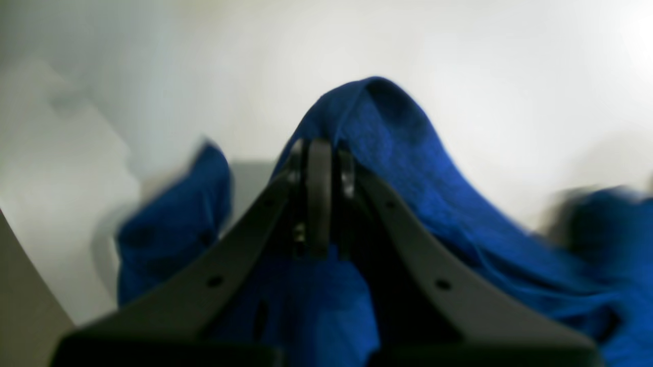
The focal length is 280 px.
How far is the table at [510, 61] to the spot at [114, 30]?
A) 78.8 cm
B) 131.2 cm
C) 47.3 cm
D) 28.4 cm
D
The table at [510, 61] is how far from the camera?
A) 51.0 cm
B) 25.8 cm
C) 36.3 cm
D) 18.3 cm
D
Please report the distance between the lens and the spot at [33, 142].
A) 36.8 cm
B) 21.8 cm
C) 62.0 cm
B
